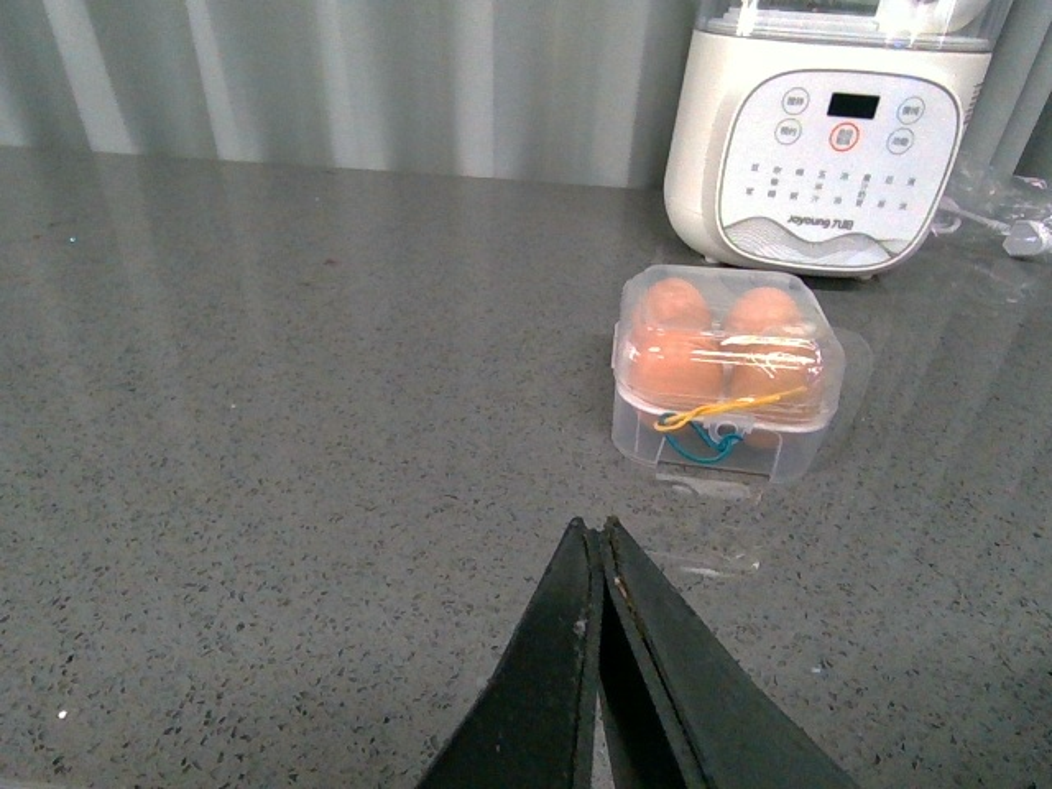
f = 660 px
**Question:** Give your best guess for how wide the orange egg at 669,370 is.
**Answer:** 0.042 meters

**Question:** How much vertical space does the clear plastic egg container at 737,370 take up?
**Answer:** 0.064 meters

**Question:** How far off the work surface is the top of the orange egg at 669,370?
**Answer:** 0.059 meters

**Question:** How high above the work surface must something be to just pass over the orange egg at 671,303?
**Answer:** 0.063 meters

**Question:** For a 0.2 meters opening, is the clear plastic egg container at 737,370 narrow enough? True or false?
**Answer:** True

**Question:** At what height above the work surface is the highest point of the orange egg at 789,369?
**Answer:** 0.060 meters

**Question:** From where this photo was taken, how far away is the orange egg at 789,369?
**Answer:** 0.281 meters

